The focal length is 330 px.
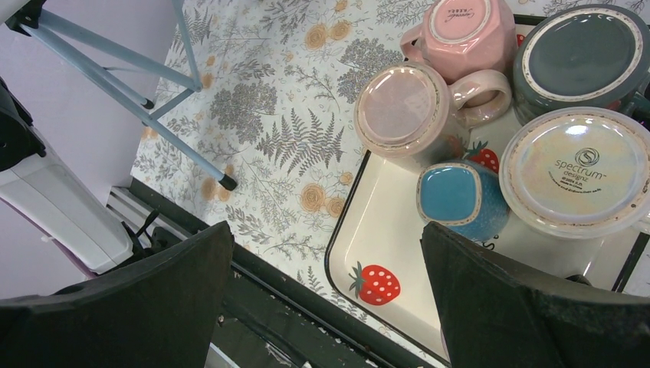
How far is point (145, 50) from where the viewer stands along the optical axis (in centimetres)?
69.8

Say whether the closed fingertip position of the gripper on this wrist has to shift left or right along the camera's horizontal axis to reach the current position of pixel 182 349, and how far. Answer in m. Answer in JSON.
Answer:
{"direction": "left", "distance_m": 0.043}

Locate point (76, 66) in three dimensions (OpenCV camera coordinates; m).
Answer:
(-0.313, -0.151, 0.406)

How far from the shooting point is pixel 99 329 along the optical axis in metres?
0.064

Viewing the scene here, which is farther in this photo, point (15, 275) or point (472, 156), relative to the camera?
point (15, 275)

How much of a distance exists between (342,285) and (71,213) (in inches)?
12.46

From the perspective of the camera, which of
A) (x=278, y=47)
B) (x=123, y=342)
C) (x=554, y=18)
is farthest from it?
(x=278, y=47)

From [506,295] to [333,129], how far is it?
38.8cm

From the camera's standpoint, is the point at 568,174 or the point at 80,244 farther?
the point at 80,244

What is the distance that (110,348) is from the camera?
67mm

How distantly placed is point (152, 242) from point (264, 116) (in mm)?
324

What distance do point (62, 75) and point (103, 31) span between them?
11.4 cm

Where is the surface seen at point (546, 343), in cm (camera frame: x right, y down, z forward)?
(4.3, 3.0, 6.4)

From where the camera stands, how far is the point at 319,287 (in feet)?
1.421

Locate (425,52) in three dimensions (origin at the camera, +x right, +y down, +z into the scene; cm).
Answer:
(8.6, -11.9, 29.1)

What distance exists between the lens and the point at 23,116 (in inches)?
11.84

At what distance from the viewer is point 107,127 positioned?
0.690 m

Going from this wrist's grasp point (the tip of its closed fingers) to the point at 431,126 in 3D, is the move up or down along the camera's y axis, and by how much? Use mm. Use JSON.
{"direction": "up", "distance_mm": 67}

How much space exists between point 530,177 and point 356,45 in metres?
0.310

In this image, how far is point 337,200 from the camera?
435mm

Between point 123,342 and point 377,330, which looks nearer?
point 123,342

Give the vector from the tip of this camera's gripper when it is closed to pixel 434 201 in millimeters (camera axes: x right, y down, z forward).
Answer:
(86, -8, 115)

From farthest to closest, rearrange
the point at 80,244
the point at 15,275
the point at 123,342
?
1. the point at 15,275
2. the point at 80,244
3. the point at 123,342

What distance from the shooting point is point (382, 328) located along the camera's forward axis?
38.1 cm

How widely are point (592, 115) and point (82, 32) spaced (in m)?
0.539

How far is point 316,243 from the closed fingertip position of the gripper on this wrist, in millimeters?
300

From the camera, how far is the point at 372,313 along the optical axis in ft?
1.225
